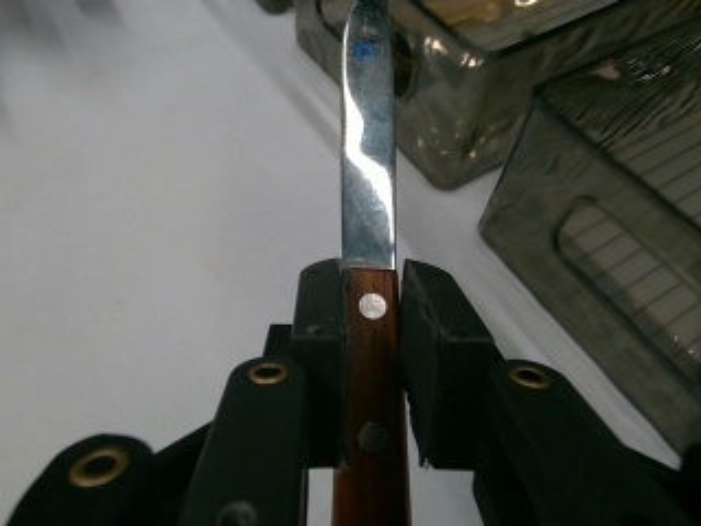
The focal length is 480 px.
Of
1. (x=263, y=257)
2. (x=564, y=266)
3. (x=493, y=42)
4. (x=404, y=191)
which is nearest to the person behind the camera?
(x=564, y=266)

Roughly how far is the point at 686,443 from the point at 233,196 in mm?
205

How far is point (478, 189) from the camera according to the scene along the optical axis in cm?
23.5

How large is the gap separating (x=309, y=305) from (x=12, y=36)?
0.334 metres

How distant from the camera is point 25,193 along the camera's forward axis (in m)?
0.224

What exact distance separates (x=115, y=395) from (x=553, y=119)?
18.1 cm

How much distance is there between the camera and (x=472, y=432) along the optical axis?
0.246ft

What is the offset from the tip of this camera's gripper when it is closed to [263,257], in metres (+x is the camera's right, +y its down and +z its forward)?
(-0.041, -0.009, 0.097)

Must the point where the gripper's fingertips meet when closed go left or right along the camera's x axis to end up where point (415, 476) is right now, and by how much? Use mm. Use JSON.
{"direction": "right", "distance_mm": 20}

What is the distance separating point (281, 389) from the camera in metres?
0.065

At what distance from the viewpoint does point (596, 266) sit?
21.1 cm

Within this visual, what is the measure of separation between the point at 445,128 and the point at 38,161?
20.4 cm

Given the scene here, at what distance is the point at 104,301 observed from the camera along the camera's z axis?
19.4 centimetres

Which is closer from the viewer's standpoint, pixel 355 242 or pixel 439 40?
pixel 355 242

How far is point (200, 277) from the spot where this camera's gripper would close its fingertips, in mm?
113

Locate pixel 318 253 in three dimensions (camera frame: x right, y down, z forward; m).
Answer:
(-0.014, -0.004, 0.212)

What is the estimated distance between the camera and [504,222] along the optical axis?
0.199 meters

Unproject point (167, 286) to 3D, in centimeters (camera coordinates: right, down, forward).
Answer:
(-7.9, 1.0, 20.0)

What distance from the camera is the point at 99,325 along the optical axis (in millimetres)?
189

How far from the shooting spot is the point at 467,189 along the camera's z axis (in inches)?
9.25

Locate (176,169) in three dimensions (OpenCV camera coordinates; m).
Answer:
(-0.088, -0.047, 0.235)

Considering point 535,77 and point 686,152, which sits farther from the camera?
point 686,152

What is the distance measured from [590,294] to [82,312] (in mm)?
199

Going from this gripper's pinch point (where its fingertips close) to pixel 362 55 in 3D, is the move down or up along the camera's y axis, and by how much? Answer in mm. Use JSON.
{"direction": "up", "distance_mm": 56}

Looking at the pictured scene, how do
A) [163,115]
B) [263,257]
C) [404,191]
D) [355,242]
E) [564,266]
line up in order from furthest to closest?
[163,115] > [404,191] > [263,257] > [564,266] > [355,242]

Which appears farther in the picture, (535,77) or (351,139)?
(535,77)

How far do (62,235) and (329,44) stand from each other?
16.7 centimetres
